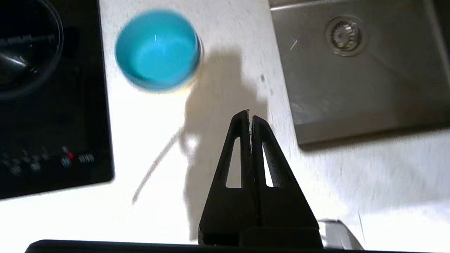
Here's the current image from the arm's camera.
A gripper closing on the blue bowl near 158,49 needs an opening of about 11.7 centimetres.
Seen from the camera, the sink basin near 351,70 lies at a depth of 37.1 centimetres.
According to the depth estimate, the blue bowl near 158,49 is 34.8 centimetres from the camera.
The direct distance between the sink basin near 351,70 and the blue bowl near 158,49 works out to 30.9 centimetres.
